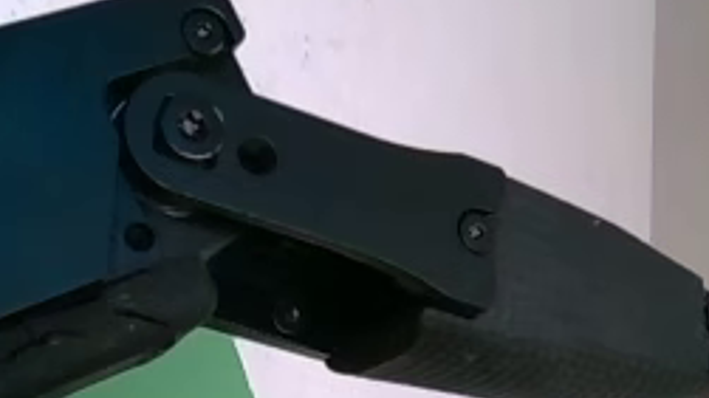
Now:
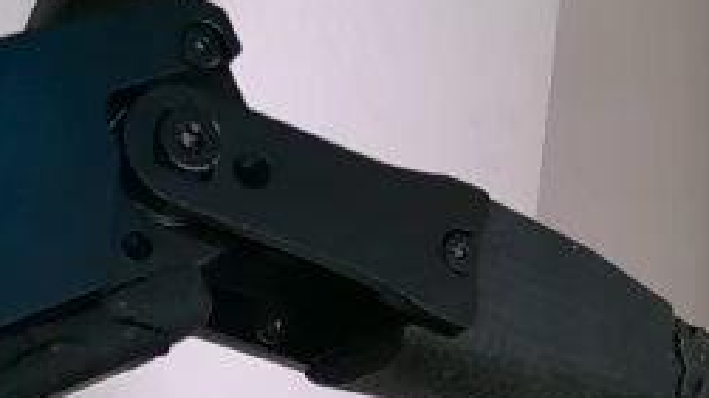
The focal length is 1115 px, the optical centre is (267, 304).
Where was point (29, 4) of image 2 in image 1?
hidden
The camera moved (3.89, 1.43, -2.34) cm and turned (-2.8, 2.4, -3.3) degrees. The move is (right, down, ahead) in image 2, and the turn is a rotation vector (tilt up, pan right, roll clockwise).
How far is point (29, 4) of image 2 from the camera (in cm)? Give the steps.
Same point in image 1: hidden, so can't triangulate
Estimated depth ≈ 30.2 cm
